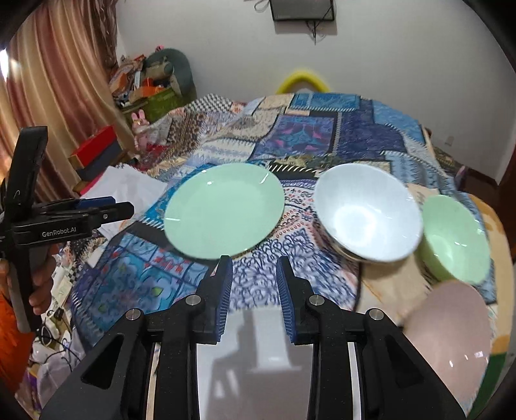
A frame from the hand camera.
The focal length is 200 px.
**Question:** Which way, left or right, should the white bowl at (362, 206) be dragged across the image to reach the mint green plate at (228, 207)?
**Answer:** left

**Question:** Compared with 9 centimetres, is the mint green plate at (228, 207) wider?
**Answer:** yes

